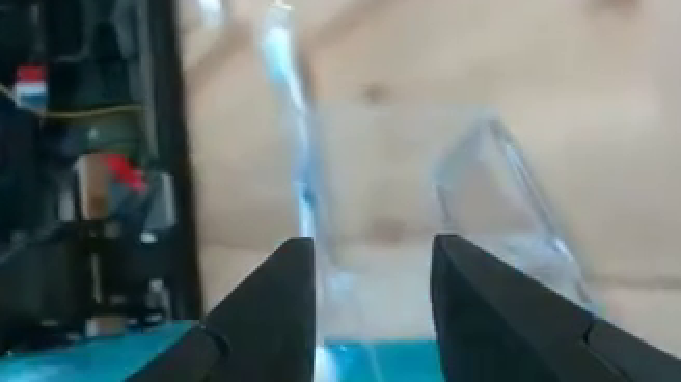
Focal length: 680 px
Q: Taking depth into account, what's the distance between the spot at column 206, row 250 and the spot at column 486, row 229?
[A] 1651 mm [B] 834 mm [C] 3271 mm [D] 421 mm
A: D
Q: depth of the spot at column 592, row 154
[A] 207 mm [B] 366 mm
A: A
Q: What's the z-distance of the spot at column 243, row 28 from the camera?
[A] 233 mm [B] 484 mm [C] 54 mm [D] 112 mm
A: B
